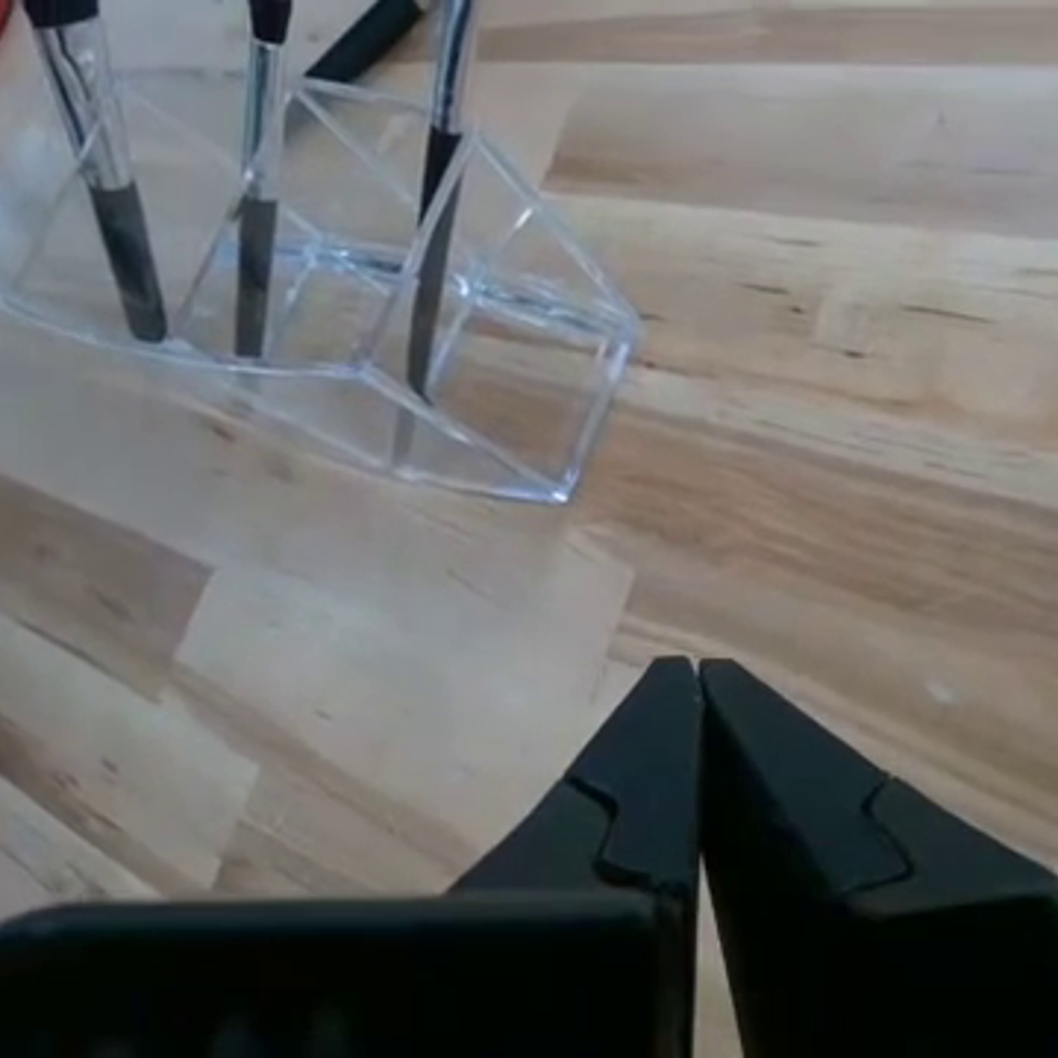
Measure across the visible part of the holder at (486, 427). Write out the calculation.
Actual size ≈ 11.5 cm
Edge pixels: (232, 400), (366, 92)
Size in pixels = √((366 − 232)² + (400 − 92)²) = 336 px
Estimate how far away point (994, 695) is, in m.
0.184
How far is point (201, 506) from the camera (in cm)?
30.0
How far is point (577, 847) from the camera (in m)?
0.063
